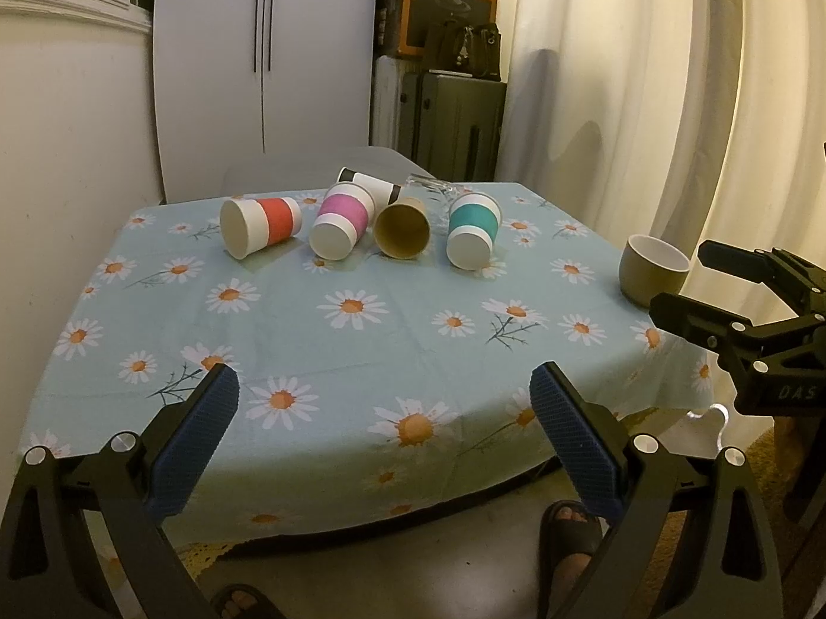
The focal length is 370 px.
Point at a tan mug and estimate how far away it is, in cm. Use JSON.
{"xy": [653, 268], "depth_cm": 35.3}
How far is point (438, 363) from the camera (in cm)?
30.8
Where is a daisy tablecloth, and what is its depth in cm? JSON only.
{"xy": [362, 343], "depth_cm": 32.4}
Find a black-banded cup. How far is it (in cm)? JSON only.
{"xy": [371, 181], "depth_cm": 52.6}
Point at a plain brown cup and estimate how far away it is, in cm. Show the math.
Position in the image: (404, 229)
Edges: (401, 198), (401, 260)
Apparent span = 260 − 198 = 62 px
Actual span ≈ 7.7 cm
Depth = focal length × actual span / apparent span = 370 × 7.7 / 62 = 46.0 cm
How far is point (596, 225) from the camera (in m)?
1.04
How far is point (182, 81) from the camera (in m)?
1.26
